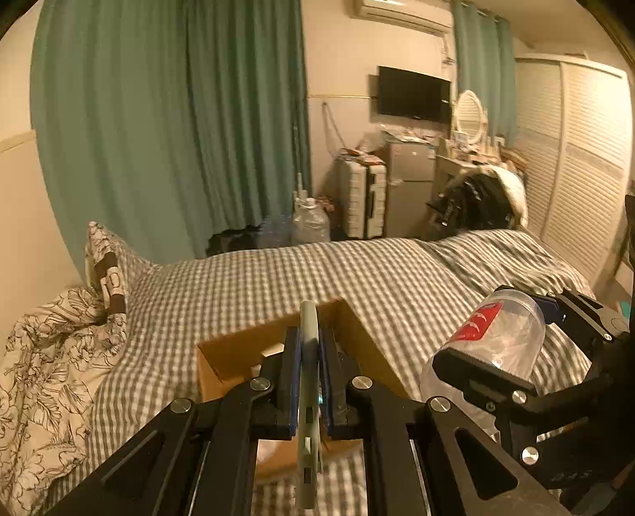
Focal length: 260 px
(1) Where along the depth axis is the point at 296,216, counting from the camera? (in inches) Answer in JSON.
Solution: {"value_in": 63.6}
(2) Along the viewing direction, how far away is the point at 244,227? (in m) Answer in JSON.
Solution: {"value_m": 2.273}
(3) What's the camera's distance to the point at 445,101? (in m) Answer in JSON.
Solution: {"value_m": 1.793}
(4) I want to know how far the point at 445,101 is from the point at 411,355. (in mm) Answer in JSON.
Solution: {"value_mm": 2354}
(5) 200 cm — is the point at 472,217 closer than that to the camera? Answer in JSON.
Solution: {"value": true}
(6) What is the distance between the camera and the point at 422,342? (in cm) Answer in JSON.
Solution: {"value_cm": 40.3}
